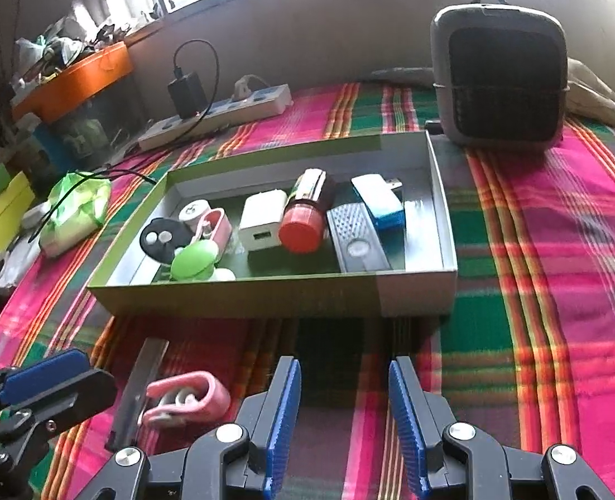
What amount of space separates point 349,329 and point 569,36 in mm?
599

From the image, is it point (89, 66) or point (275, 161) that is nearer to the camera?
point (275, 161)

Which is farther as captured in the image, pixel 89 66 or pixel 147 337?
pixel 89 66

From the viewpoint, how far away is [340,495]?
11.6 cm

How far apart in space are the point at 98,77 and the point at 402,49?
1.807 ft

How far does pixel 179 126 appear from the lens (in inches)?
19.06

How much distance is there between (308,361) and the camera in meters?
0.168

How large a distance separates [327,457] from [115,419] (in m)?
0.124

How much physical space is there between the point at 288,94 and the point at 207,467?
503 mm

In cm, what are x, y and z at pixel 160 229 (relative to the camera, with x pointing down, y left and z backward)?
(-1.8, 11.5, -25.1)

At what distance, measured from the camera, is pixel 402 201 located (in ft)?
0.790

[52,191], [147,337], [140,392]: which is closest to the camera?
[140,392]

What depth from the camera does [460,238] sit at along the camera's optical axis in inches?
7.99

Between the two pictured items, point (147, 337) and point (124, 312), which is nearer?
point (147, 337)

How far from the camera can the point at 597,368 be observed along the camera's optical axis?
11.5 cm

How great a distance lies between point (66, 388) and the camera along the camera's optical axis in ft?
0.357

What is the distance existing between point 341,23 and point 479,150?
1.225ft

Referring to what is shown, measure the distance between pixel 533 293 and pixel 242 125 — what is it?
1.382 ft

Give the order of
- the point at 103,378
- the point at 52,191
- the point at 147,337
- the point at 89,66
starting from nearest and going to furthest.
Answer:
the point at 103,378
the point at 147,337
the point at 52,191
the point at 89,66

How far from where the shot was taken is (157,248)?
243 mm

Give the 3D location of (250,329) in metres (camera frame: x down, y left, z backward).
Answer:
(0.045, 0.033, -0.192)

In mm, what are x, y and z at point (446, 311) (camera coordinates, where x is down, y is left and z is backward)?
(31, -70, -163)

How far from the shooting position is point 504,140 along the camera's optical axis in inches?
9.85
